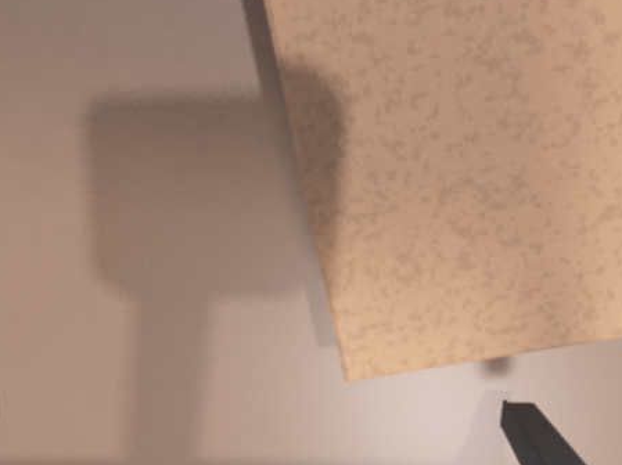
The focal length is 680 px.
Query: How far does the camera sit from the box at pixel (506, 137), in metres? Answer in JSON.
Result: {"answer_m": 0.093}
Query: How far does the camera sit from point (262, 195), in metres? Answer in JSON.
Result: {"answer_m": 0.125}
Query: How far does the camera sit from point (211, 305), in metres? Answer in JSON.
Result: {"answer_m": 0.132}
